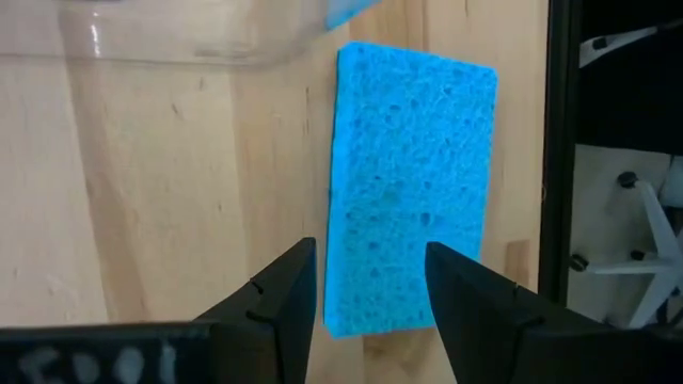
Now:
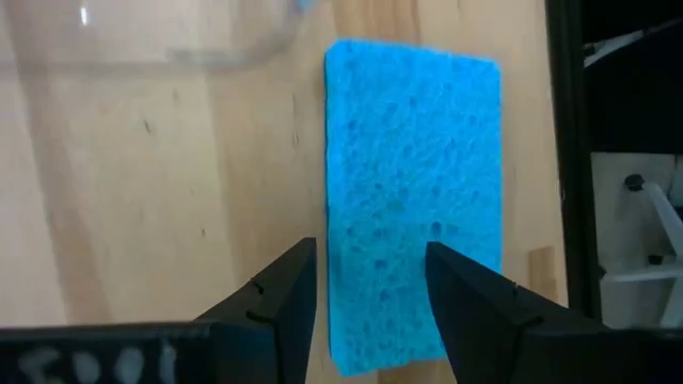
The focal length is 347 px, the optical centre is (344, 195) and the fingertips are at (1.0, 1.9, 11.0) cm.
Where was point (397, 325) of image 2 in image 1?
[384, 299]
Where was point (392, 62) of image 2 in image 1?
[399, 66]
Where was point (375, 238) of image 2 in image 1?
[370, 223]
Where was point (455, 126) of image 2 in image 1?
[450, 127]
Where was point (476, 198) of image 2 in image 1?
[463, 194]
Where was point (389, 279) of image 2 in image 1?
[380, 259]
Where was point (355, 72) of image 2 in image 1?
[365, 73]
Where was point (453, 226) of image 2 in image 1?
[440, 217]
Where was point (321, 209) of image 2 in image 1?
[325, 193]
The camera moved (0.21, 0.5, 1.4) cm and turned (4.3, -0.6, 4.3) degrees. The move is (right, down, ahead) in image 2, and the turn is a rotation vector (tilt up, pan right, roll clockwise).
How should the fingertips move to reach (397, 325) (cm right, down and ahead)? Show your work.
In image 1: (384, 299)
Lens distortion: small
With the camera's turn undone = (384, 299) rotated by (-4.3, 0.6, -4.3) degrees = (398, 325)
Disparity in x = 398 − 397 = 1 px, too small to triangulate
Estimated depth ≈ 11.4 cm
Right of the camera = (x − centre x) × depth ÷ focal length = (397 − 344) × 11.4 ÷ 347 = 1.7 cm
Down from the camera = (y − centre y) × depth ÷ focal length = (325 − 195) × 11.4 ÷ 347 = 4.3 cm
From the fingertips = (right, down, depth) − fingertips = (1.7, 4.3, 11.4) − (1.0, 1.9, 11.0) = (0.7, 2.4, 0.4) cm
Would closing now pinch that exact spot? no
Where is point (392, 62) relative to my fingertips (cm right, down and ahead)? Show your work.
In image 1: (399, 66)
Lens distortion: small
With the camera's turn undone = (399, 66) rotated by (-4.3, 0.6, -4.3) degrees = (393, 91)
Disparity in y = 91 − 62 = 29 px
Pixels from centre = 91 − 195 = -104 px
Depth = (focal length × move down − pixels from centre × move ahead) ÷ disparity = (347 × 0.5 − (-104) × 1.4) ÷ 29 = (173.5 − (-145.6)) ÷ 29 = 319.1 ÷ 29 = 11.0 cm
Right of the camera = (x − centre x) × depth ÷ focal length = (392 − 344) × 11.0 ÷ 347 = 1.5 cm
Down from the camera = (y − centre y) × depth ÷ focal length = (62 − 195) × 11.0 ÷ 347 = -4.2 cm
From the fingertips = (right, down, depth) − fingertips = (1.5, -4.2, 11.0) − (1.0, 1.9, 11.0) = (0.5, -6.1, 0.0) cm
Would closing now pinch that exact spot? no
